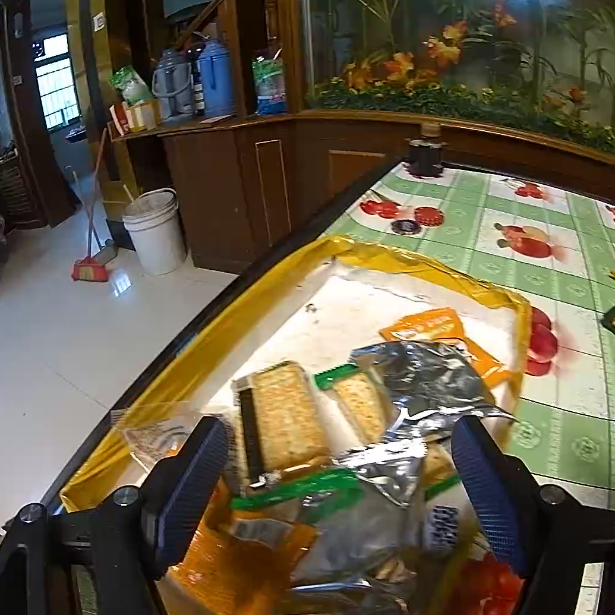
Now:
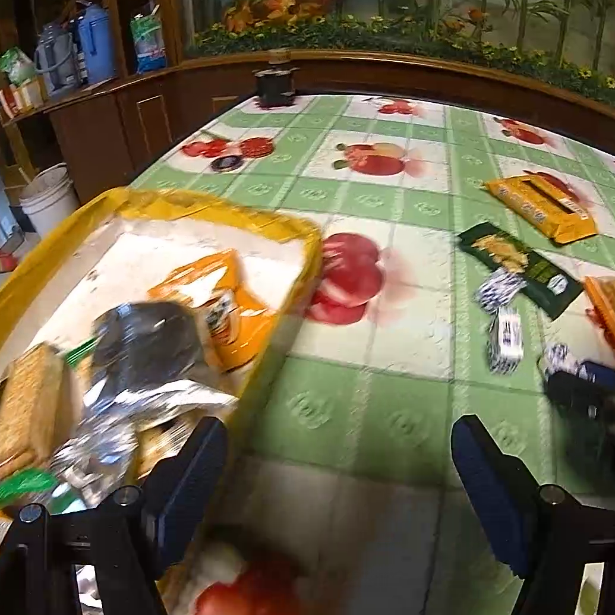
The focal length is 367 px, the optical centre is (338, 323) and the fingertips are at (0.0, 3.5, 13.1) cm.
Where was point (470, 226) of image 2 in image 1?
[608, 307]
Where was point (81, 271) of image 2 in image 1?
[299, 303]
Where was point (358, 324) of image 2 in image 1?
[546, 376]
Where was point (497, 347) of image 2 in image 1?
out of view
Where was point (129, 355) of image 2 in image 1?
[430, 382]
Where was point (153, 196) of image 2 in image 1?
[378, 250]
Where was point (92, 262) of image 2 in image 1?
[307, 297]
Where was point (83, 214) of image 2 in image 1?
[308, 253]
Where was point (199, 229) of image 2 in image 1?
[416, 285]
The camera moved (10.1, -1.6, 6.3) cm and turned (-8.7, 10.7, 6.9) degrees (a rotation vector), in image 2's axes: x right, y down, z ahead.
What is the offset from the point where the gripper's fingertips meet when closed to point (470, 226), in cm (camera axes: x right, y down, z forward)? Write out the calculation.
Match in image 1: (608, 307)
Lens distortion: too large to triangulate
Depth ≈ 27.5 cm
Right of the camera ≈ 10.7 cm
Down from the camera ≈ -7.8 cm
From the fingertips = (right, down, depth) - fingertips = (10.7, -7.8, 27.5) - (0.0, 3.5, 13.1) = (10.7, -11.3, 14.4) cm
Would closing now pinch that exact spot? no
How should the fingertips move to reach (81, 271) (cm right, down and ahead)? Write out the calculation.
Match in image 1: (299, 303)
Lens distortion: too large to triangulate
Depth ≈ 22.4 cm
Right of the camera ≈ -19.3 cm
Down from the camera ≈ -3.9 cm
From the fingertips = (right, down, depth) - fingertips = (-19.3, -3.9, 22.4) - (0.0, 3.5, 13.1) = (-19.3, -7.4, 9.3) cm
Would closing now pinch that exact spot? no
